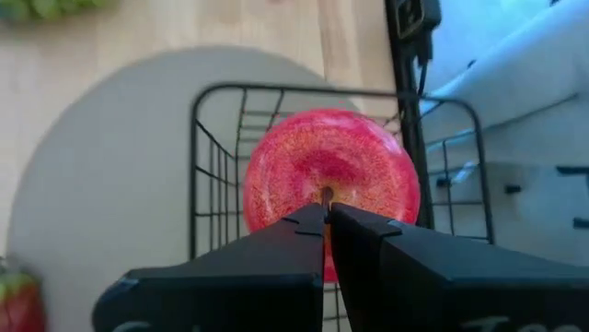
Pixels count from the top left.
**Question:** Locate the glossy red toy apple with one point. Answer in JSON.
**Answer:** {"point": [329, 175]}

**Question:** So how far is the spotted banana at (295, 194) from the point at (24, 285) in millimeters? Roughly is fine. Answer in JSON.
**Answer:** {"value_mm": null}

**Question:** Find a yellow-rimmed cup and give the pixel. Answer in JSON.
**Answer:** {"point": null}

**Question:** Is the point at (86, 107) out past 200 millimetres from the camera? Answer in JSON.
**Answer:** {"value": true}

